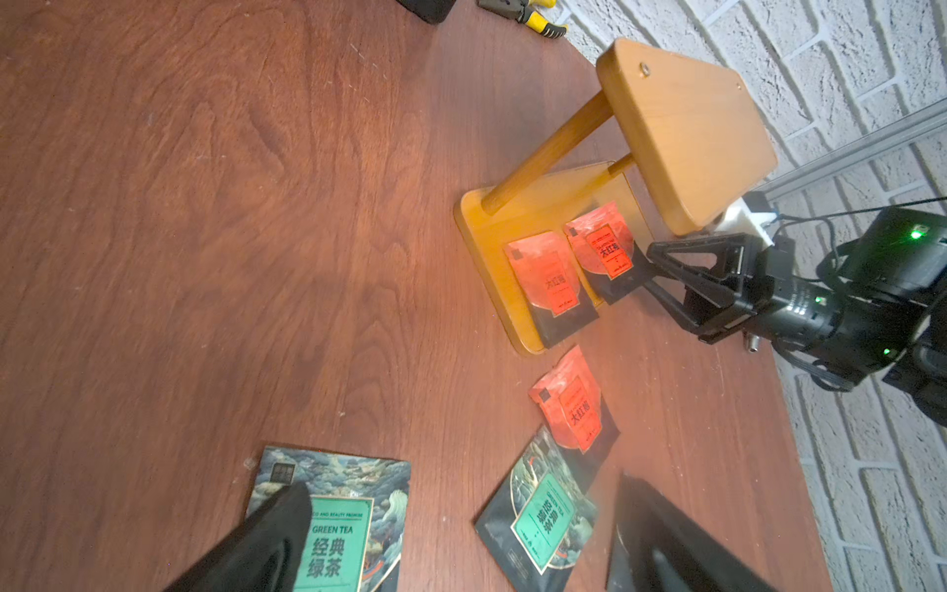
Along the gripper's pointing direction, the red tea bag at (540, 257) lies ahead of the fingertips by 8.6 inches.
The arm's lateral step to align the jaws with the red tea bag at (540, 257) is 2.6 inches right.
